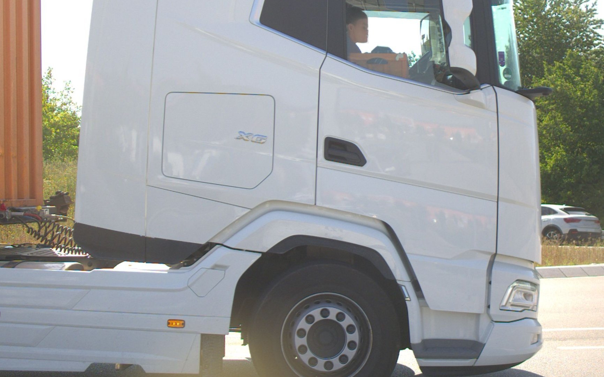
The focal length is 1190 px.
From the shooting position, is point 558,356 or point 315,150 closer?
point 315,150

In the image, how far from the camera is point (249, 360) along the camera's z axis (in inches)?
301

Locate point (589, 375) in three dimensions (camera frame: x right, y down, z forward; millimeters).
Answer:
(2240, 1448, 9316)

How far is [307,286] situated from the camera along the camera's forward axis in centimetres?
762

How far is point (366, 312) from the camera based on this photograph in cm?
749

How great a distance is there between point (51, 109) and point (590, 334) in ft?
21.9

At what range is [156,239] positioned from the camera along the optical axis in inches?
302

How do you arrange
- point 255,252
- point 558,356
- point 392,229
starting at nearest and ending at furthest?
point 392,229 → point 255,252 → point 558,356

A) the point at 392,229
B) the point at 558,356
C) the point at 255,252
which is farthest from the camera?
the point at 558,356

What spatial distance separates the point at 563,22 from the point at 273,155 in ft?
221

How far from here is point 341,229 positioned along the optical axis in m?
7.54

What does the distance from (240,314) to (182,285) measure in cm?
42

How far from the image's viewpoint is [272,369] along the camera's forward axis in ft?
24.8

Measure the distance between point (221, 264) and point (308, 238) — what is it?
1015mm

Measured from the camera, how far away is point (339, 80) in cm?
767

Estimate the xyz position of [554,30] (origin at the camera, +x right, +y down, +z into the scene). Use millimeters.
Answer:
(15448, -9628, 72966)

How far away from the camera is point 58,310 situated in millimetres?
7673

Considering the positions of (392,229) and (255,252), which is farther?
(255,252)

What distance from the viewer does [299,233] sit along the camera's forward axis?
298 inches

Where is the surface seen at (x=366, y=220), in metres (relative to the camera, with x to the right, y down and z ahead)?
(0.41, 0.20, 7.58)

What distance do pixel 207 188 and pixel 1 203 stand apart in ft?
9.77

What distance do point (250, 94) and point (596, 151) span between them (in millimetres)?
49795
